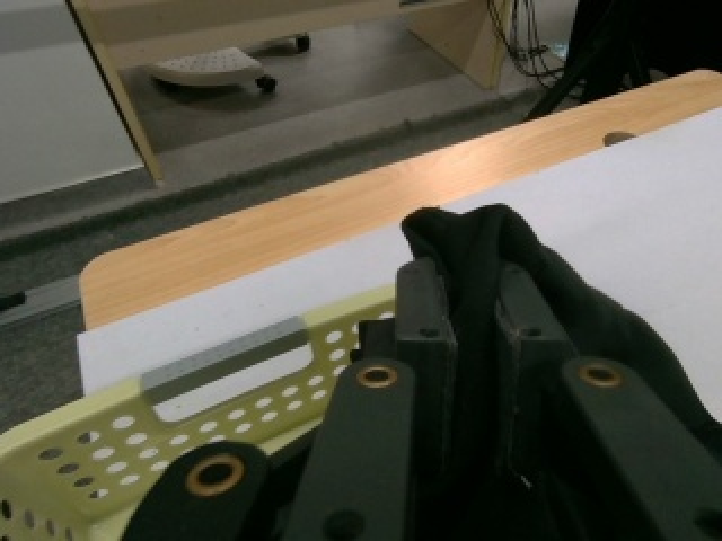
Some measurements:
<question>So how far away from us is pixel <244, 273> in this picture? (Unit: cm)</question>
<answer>41.3</answer>
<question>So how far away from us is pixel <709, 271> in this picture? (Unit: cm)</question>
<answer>36.8</answer>
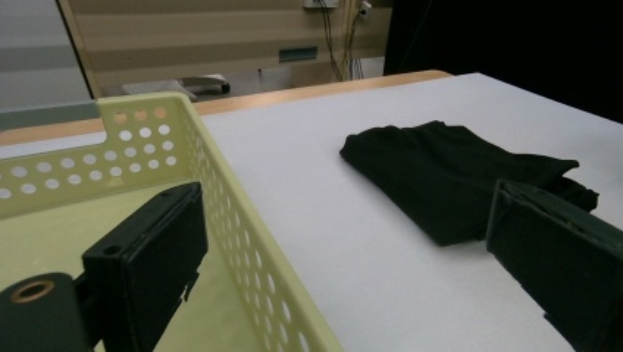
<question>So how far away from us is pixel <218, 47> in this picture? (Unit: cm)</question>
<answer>136.5</answer>
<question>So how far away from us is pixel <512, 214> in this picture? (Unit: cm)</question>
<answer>8.0</answer>
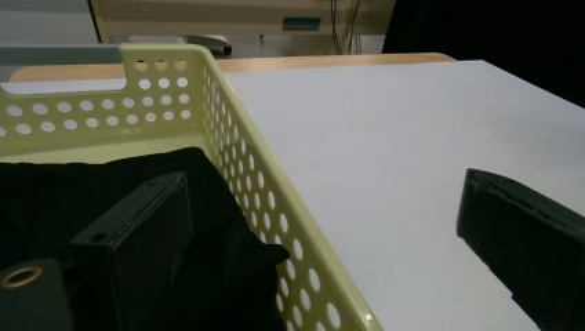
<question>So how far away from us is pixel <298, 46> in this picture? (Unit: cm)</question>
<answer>203.6</answer>
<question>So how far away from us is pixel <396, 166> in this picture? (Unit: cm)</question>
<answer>30.1</answer>
